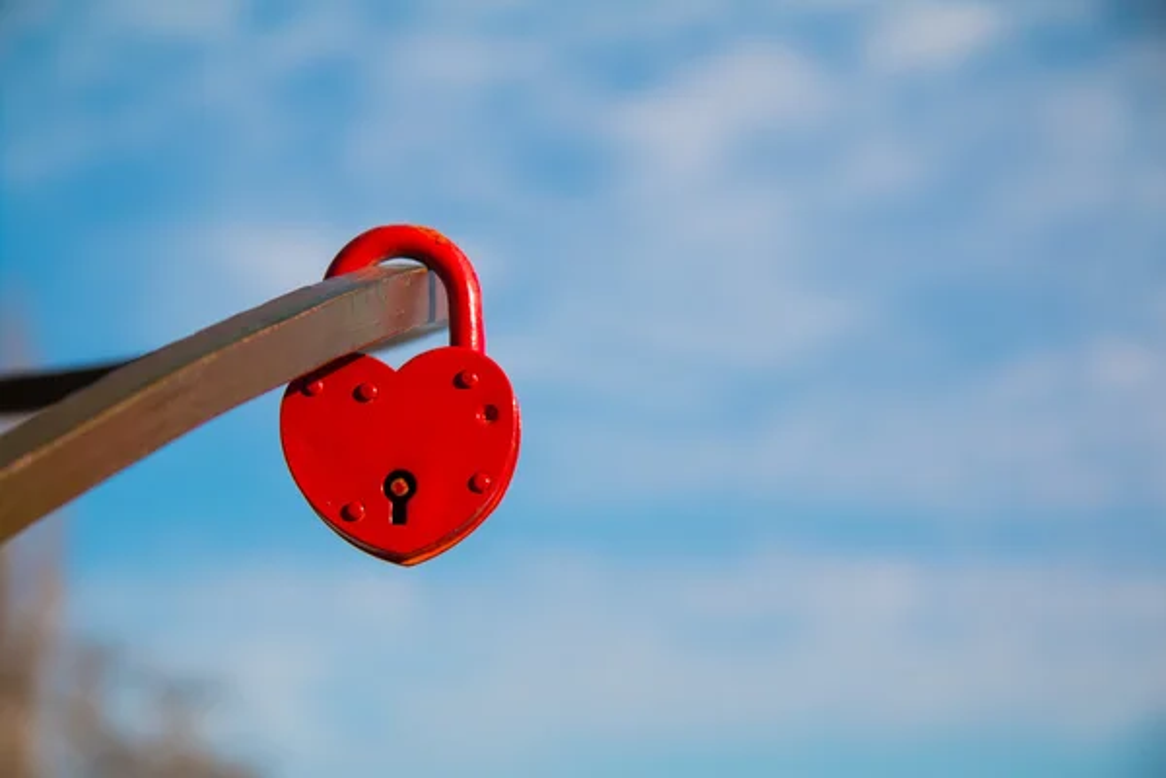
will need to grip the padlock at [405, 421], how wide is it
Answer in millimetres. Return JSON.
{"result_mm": 55}
